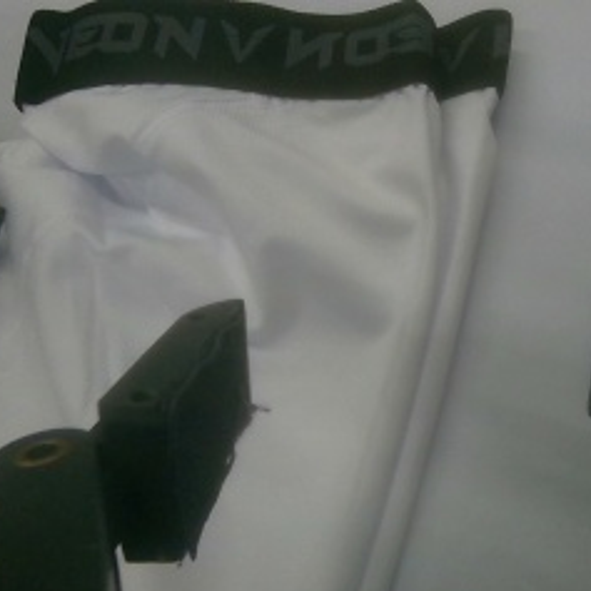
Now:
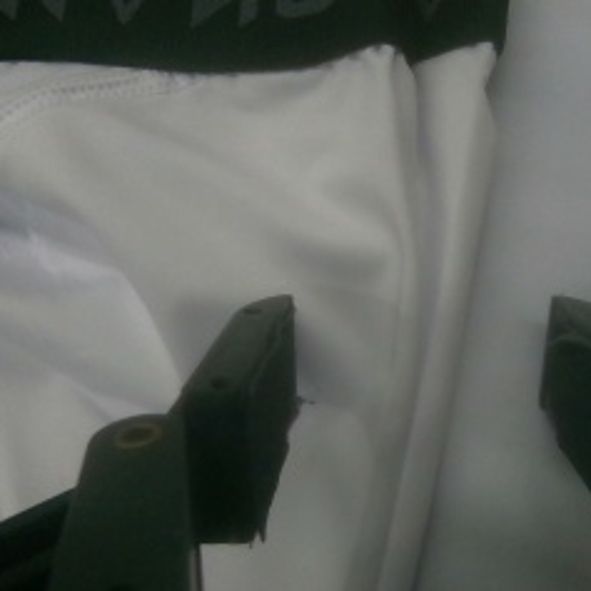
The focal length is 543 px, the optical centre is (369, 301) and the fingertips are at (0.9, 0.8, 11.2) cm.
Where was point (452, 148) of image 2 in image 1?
[465, 159]
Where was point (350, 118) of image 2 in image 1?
[395, 132]
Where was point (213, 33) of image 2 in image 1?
[299, 72]
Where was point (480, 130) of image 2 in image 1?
[485, 149]
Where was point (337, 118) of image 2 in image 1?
[386, 132]
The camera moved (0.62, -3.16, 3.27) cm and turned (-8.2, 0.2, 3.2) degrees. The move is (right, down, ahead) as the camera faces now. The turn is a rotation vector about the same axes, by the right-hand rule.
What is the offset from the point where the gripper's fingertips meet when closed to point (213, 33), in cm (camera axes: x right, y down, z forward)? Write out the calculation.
In image 1: (299, 72)
Lens distortion: small
Without the rotation = (299, 72) rotated by (8.2, -0.2, -3.2) degrees = (276, -21)
Parallax in x = 276 − 213 = 63 px
Pixels from centre = 276 − 369 = -93 px
Depth = (focal length × move right − pixels from centre × move ahead) / parallax = (543 × 0.62 − (-93) × 3.27) / 63 = (336.66 − (-304.11)) / 63 = 640.77 / 63 = 10.2 cm
Right of the camera = (x − centre x) × depth / focal length = (213 − 369) × 10.2 / 543 = -2.9 cm
Down from the camera = (y − centre y) × depth / focal length = (33 − 301) × 10.2 / 543 = -5.0 cm
Offset = (right, down, depth) − fingertips = (-2.9, -5.0, 10.2) − (0.9, 0.8, 11.2) = (-3.8, -5.8, -1.0) cm
Between the fingers? no
